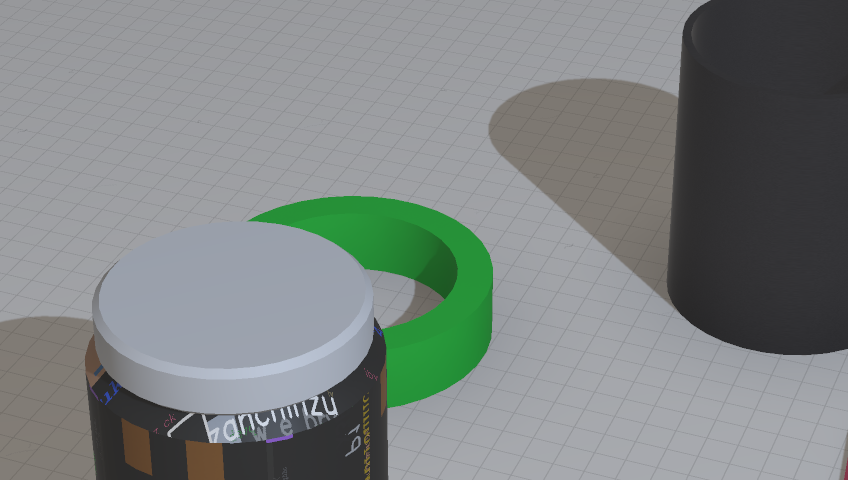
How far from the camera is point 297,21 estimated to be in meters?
1.020

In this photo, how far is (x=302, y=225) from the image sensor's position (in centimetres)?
83.5

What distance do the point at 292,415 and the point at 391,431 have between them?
163 mm

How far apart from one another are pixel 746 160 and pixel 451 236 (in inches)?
4.53

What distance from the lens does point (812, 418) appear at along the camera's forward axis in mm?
772

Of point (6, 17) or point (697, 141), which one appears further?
point (6, 17)

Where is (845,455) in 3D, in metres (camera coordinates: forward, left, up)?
(0.755, -0.138, -0.071)

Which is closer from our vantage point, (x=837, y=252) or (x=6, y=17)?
(x=837, y=252)

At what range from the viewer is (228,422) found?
602mm

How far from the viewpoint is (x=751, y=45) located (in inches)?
32.55

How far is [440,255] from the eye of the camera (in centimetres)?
82.6

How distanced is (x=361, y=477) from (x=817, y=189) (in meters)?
0.217

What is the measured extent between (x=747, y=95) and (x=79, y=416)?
0.809 feet

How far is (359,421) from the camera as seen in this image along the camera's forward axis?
0.620 meters

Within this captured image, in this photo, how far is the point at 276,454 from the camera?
0.606m

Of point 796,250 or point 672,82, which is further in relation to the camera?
point 672,82

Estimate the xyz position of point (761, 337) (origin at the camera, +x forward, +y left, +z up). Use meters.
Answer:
(0.801, -0.117, -0.034)
